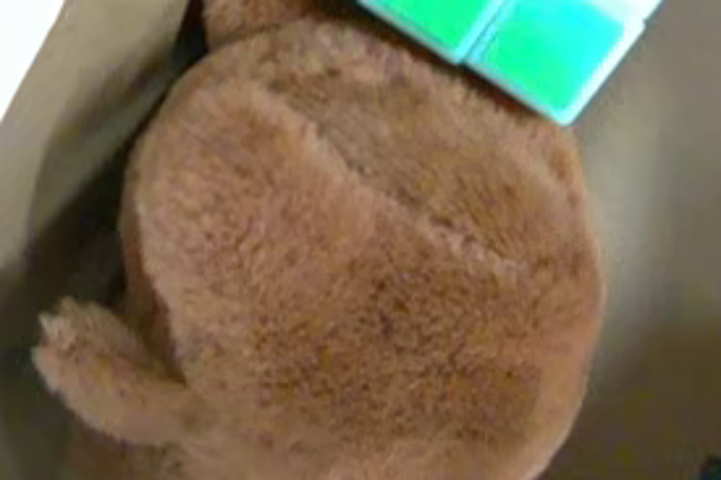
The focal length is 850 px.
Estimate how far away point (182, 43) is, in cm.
16.7
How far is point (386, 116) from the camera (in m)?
0.123
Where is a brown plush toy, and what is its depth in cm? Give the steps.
Location: (318, 392)
Endpoints: (122, 211), (570, 423)
Apparent span = sqrt((570 - 122)**2 + (423 - 211)**2) = 496 px
Real span ~ 7.5 cm
Distance = focal length * real span / apparent span = 850 * 7.5 / 496 = 12.9 cm
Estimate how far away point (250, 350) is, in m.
0.118
